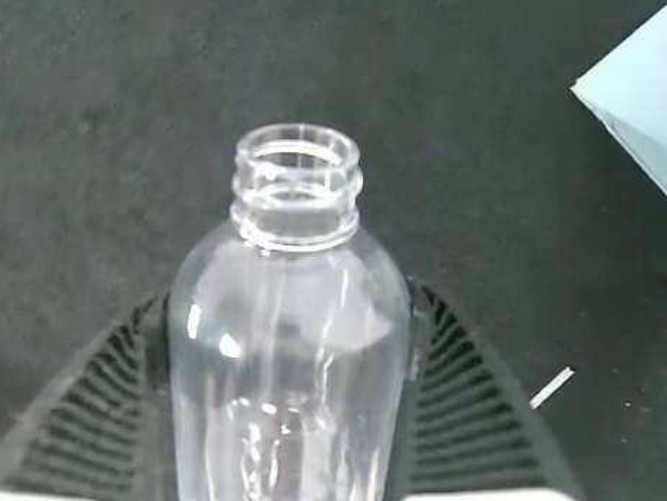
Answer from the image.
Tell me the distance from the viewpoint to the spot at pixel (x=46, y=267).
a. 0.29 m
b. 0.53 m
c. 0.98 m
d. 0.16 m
a
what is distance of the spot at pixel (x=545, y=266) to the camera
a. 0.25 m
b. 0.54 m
a
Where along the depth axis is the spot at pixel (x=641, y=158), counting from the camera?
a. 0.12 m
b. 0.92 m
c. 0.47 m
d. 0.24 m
d
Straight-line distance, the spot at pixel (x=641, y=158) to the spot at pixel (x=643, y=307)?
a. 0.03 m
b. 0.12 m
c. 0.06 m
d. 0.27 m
c
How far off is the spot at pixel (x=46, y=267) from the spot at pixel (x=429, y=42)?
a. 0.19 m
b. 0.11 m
a
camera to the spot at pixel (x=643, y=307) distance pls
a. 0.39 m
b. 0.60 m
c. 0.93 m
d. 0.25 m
d
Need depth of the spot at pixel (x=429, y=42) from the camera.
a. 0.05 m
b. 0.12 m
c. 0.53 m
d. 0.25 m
d
